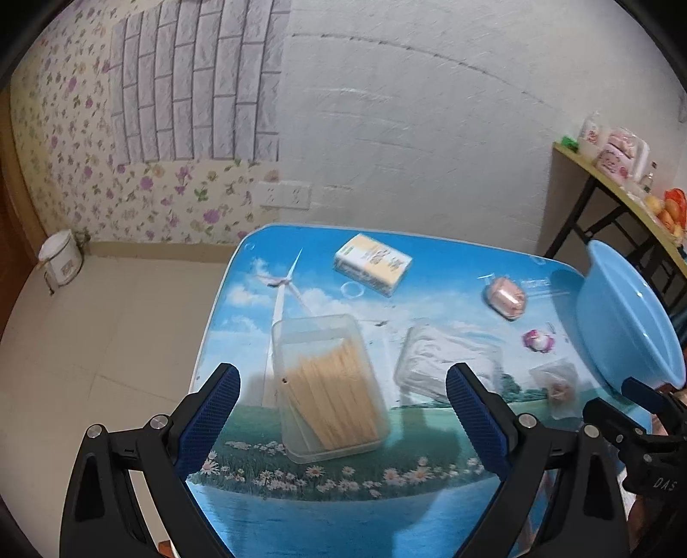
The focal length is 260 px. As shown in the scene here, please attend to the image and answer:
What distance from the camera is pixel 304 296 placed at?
0.23m

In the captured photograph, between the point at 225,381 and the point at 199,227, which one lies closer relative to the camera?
the point at 225,381

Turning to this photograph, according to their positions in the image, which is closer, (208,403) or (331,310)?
(208,403)

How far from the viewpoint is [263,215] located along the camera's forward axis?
863 mm

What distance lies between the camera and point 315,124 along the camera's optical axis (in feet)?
2.08

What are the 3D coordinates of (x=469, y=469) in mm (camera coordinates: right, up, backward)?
(87, -124, -137)

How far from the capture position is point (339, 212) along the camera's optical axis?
859mm

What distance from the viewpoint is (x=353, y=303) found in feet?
0.77

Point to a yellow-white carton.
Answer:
(372,264)

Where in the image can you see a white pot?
(60, 260)

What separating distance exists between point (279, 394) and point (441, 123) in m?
0.78

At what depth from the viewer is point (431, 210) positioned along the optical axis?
840 mm

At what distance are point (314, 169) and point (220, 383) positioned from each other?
0.77 meters

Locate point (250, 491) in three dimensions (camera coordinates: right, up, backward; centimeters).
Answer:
(-5.6, -12.0, -11.7)

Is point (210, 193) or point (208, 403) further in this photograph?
point (210, 193)

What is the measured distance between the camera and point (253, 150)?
68.7cm

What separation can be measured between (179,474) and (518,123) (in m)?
0.97

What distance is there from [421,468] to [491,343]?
0.450 feet

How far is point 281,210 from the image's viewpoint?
85.0cm
